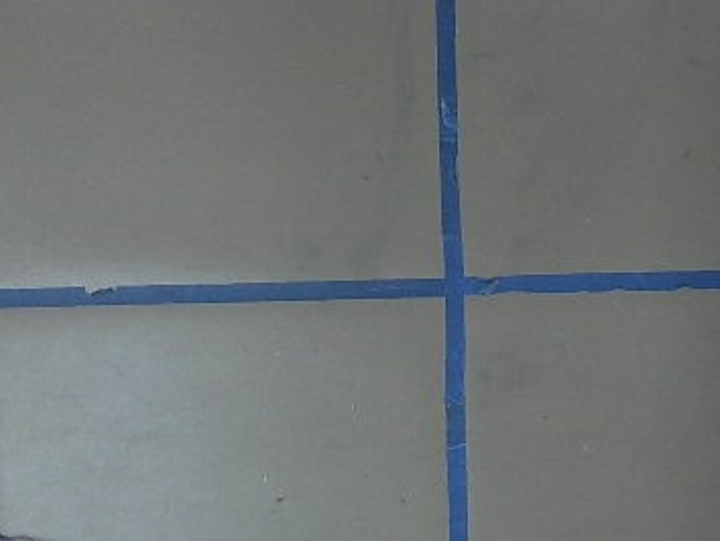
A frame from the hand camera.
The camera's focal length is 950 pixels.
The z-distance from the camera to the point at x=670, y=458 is 492mm.
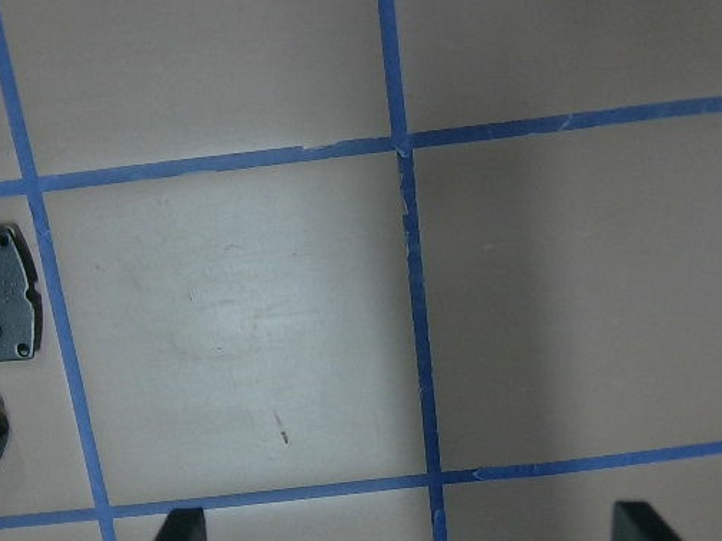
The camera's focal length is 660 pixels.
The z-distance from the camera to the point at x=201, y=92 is 415mm.
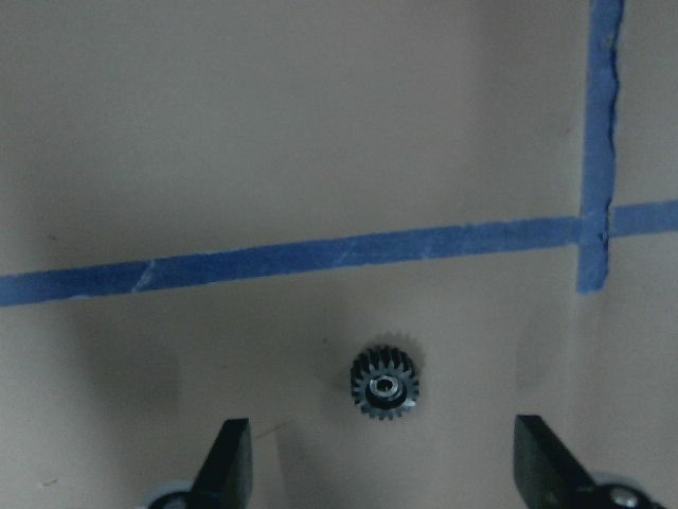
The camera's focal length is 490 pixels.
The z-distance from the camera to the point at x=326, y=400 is 169mm.
